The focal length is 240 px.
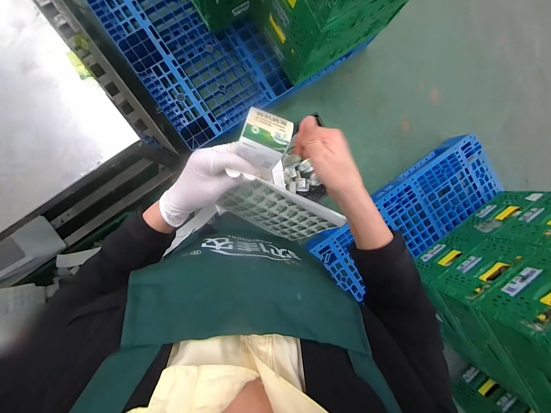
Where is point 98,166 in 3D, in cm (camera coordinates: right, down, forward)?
(-38.3, -8.7, 51.9)

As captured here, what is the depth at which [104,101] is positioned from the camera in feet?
1.677

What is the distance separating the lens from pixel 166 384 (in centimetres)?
16.1

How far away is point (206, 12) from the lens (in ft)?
3.391

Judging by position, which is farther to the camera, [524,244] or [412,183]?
[412,183]

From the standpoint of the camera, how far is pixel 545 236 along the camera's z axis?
3.343 ft

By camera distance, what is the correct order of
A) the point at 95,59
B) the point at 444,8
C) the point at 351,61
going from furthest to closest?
the point at 444,8
the point at 351,61
the point at 95,59

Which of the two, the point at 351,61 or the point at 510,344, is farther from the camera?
the point at 351,61

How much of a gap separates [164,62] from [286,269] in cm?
124.6

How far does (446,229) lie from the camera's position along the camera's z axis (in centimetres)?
142.5

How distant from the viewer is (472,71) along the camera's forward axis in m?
1.578

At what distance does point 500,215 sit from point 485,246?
10.42 inches

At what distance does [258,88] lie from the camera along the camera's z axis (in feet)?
3.952

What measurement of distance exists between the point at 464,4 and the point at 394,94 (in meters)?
0.847

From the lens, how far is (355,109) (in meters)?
1.466

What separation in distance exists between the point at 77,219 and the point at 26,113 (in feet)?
2.528

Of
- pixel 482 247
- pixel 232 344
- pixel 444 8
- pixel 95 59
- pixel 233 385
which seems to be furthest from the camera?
pixel 444 8

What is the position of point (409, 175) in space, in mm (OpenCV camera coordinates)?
(799, -185, 1427)

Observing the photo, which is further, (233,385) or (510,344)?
(510,344)

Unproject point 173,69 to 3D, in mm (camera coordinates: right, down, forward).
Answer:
(-487, -654, 1143)

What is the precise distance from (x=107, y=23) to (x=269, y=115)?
1.299 m

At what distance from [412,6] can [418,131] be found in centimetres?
82.9

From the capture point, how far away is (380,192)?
1385 mm
